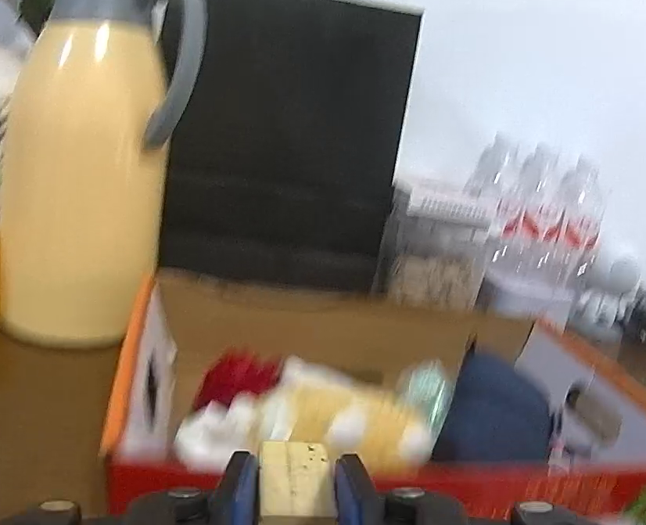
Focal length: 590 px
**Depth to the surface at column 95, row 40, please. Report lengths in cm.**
38.6 cm

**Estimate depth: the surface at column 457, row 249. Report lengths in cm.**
59.9 cm

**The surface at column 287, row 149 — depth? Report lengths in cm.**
56.3 cm

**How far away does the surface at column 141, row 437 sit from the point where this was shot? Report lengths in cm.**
24.5 cm

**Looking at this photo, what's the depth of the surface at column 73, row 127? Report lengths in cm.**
38.6 cm

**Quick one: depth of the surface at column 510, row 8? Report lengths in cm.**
66.4 cm

